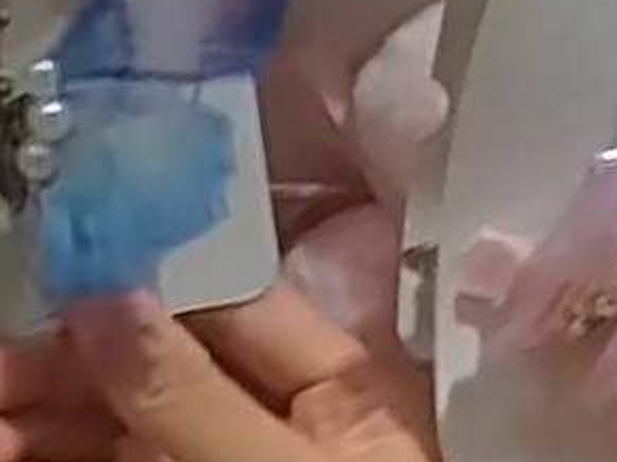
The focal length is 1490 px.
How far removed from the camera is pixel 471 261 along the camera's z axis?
0.246 meters

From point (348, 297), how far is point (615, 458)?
0.189ft

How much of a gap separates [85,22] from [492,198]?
0.232 feet

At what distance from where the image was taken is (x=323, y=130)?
287 mm

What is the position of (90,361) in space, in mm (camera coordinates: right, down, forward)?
(-36, 22, 252)

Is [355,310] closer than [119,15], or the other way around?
[119,15]

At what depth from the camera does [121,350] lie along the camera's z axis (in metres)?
0.251

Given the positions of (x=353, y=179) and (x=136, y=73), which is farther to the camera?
(x=353, y=179)

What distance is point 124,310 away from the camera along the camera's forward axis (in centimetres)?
25.2

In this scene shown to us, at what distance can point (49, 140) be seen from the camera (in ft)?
0.784

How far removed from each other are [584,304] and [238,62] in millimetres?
70

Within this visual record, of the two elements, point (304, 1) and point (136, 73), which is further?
point (304, 1)

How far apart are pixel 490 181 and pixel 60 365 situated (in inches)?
3.12

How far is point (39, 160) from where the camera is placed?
0.239 meters

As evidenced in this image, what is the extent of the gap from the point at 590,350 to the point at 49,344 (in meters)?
0.091

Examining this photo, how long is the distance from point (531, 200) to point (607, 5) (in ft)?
0.114

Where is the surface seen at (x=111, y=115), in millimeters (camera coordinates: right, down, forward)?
(-31, -18, 236)

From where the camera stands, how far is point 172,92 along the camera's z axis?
0.765 ft

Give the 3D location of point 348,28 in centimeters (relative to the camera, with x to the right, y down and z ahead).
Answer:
(0.8, -3.9, 28.8)

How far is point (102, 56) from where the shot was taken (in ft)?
0.776

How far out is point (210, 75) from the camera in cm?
23.2
